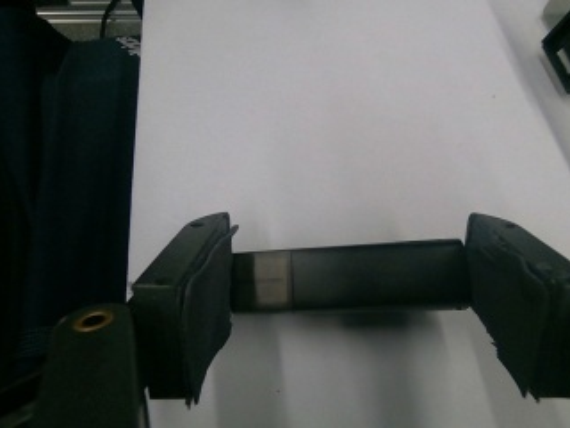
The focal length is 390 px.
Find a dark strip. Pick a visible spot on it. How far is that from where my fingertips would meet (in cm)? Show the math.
Where the fingertips would meet: at (347, 236), depth ~ 11.2 cm
Dark strip: at (358, 275), depth ~ 8.7 cm
Forward = object depth - fingertip depth = 8.7 - 11.2 = -2.5 cm
Right of the fingertips ~ 0.1 cm
Down from the fingertips ~ 0.7 cm
Straight-line distance = sqrt(forward**2 + right**2 + down**2) = sqrt((-2.5)**2 + 0.1**2 + 0.7**2) = 2.6 cm
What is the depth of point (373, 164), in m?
0.136
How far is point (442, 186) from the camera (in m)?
0.135
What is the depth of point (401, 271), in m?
0.087
